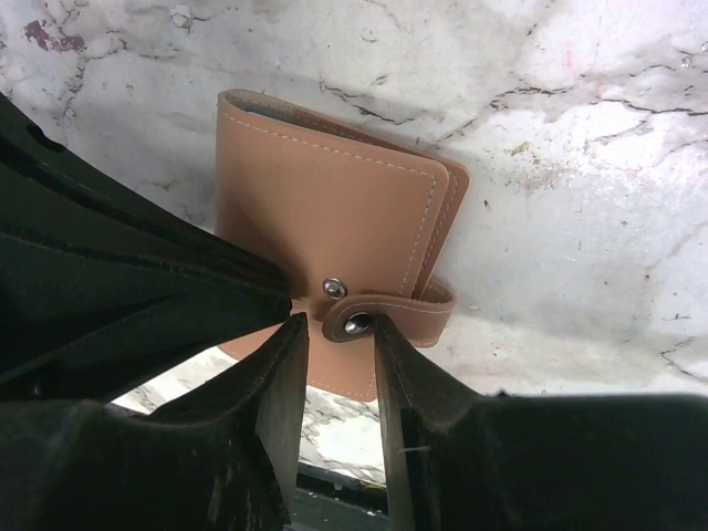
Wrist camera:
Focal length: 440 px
Question: Project the fingertip-to-small dark red stain near (68, 43) vector onto the approach axis: how long is it, in m?
Answer: Approx. 0.075 m

Question: Camera view: the small dark red stain near (68, 43) left or right of the gripper?
Answer: Left

Question: distance gripper fingertips→the wallet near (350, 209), in m?
Answer: Approx. 0.043 m

